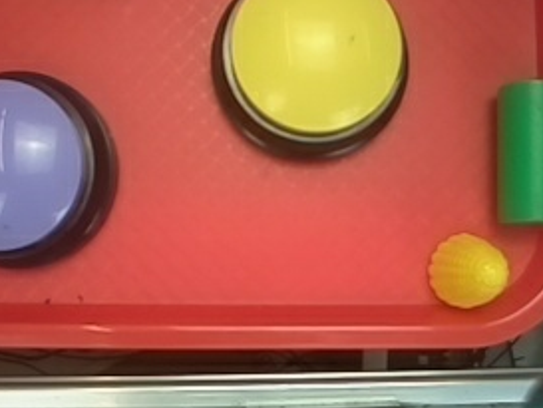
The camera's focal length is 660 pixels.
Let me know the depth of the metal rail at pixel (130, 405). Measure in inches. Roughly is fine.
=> 11
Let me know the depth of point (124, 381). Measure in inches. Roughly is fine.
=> 12
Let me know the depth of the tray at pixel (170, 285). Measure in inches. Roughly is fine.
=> 12
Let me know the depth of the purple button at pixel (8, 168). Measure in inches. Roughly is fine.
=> 11
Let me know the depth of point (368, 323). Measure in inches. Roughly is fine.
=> 12
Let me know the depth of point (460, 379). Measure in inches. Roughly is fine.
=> 12
